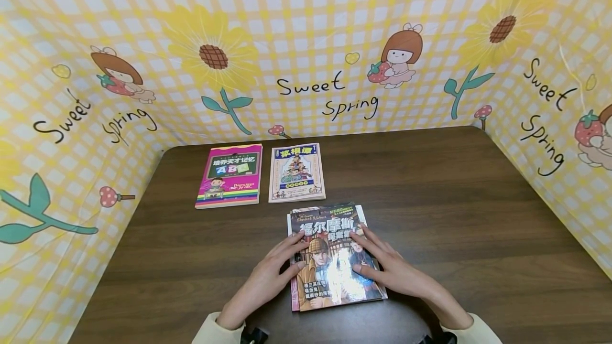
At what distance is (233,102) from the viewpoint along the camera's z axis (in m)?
0.604

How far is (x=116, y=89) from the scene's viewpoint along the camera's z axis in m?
0.564

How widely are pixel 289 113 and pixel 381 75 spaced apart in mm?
258

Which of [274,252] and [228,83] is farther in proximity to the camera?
[228,83]

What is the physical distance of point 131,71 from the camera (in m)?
0.499

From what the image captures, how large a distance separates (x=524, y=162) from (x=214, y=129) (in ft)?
2.760

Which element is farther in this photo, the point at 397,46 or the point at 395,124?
the point at 395,124

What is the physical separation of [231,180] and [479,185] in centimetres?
64.1

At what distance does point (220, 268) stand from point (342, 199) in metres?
0.319

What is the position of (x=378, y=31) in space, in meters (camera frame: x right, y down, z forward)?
(0.127, -0.317, 0.474)

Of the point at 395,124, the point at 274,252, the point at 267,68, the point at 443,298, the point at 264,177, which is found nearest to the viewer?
the point at 443,298

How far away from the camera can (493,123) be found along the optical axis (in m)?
0.702

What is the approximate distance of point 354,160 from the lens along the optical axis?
677 millimetres

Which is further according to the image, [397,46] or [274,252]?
[397,46]

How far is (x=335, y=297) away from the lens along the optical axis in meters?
0.402

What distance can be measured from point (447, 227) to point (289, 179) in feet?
1.301

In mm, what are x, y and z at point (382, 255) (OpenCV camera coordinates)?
(121, 167, 423)

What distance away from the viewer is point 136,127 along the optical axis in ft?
2.133

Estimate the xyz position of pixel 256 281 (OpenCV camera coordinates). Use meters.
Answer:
(-0.096, 0.196, 0.375)

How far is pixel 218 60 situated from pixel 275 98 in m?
0.151

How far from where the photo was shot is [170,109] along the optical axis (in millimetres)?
599

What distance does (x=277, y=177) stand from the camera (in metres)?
0.637

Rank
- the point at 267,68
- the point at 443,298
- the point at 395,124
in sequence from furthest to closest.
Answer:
the point at 395,124 → the point at 267,68 → the point at 443,298
